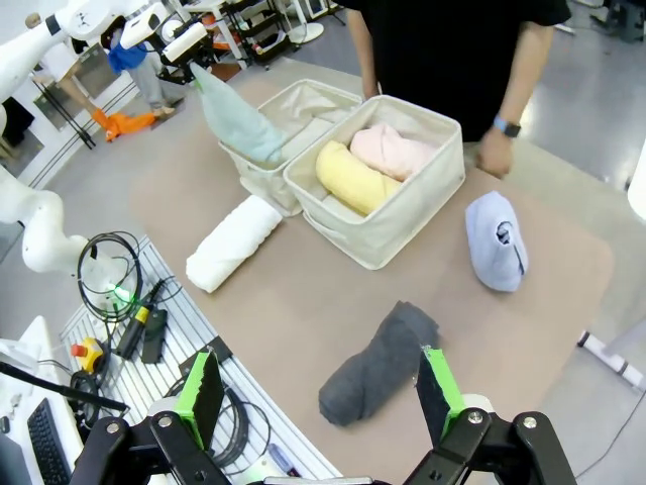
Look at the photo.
Depth-wise, point (316, 67) exceeds point (364, 191) by 203.0 cm.
Taking depth into account, point (596, 219) and point (364, 191) are 151.8 cm apart.
Of point (250, 210) and point (596, 219), the one in front from the camera's view is point (250, 210).
The depth of point (55, 279) is 238.7 cm.
Point (417, 450) appears at a camera distance of 47.7 cm.
